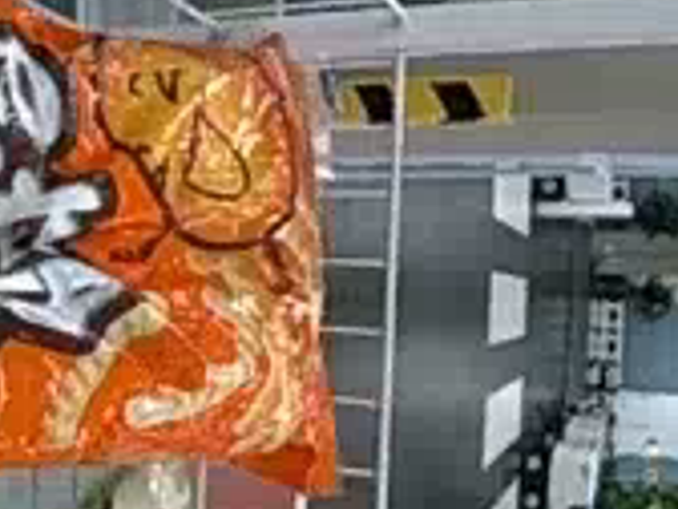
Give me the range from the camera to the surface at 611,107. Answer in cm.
187.5 centimeters
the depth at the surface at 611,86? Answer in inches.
73.8 inches
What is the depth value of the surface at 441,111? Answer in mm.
2014 millimeters
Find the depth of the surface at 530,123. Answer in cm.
195.5 centimeters
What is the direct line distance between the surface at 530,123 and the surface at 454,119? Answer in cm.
17.4 centimeters
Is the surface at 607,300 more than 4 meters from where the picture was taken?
yes
